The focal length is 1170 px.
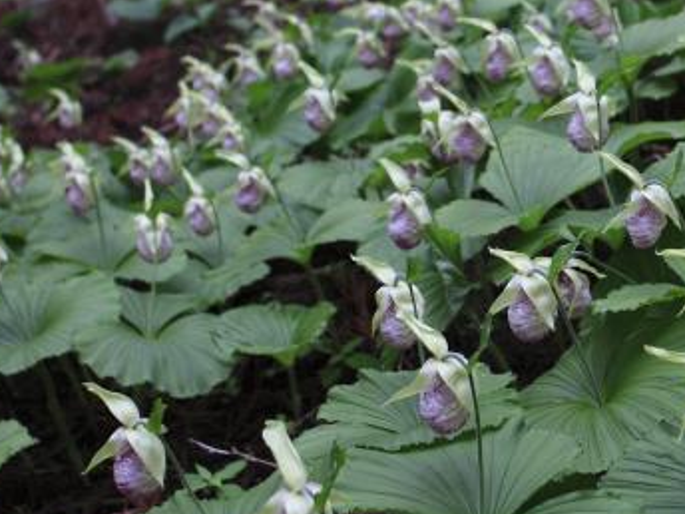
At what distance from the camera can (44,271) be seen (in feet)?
13.0

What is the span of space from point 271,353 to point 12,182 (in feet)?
6.23

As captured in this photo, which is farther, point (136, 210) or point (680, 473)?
point (136, 210)

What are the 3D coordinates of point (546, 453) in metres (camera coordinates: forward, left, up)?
(2.29, -0.40, -0.39)

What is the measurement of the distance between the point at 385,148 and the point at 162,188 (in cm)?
96

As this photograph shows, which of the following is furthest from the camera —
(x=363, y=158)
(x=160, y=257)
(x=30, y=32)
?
(x=30, y=32)

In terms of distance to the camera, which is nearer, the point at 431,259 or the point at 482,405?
the point at 482,405

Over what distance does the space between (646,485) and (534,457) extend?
8.8 inches

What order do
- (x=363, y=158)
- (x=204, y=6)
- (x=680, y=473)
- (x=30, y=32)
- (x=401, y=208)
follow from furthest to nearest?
1. (x=30, y=32)
2. (x=204, y=6)
3. (x=363, y=158)
4. (x=401, y=208)
5. (x=680, y=473)

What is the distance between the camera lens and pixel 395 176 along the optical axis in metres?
2.92

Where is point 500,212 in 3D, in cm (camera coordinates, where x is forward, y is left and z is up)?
(317, -43, 12)

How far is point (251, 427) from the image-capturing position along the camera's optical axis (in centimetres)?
354

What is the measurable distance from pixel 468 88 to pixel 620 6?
67cm

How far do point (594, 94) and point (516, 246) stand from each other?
0.45m

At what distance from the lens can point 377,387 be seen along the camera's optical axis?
2.66m

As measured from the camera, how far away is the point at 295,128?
180 inches

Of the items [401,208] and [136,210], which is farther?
[136,210]

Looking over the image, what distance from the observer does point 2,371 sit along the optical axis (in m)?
3.37

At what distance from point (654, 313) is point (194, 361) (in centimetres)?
134

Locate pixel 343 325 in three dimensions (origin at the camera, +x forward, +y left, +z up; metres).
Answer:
(3.66, 0.00, -0.21)

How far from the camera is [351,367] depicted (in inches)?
136

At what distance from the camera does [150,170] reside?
164 inches

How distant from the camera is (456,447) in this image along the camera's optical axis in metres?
2.39
